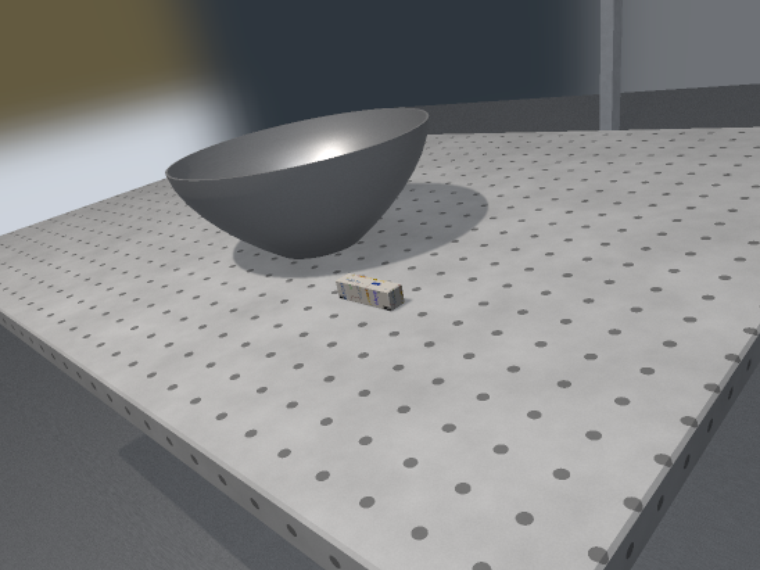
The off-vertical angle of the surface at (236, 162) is 25°.
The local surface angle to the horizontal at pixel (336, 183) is 66°.
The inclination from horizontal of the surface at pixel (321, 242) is 42°.
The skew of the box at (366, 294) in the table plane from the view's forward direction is 43°.
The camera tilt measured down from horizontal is 24°.
